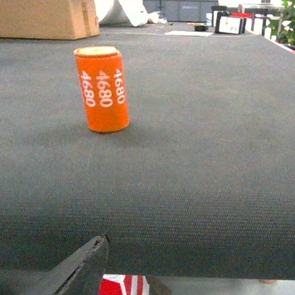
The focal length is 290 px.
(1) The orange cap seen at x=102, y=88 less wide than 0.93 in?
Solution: no
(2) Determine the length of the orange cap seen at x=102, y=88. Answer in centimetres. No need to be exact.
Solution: The length of the orange cap seen at x=102, y=88 is about 9 cm.
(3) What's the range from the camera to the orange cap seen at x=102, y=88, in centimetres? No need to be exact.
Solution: The orange cap seen at x=102, y=88 appears at a camera distance of 29 cm.
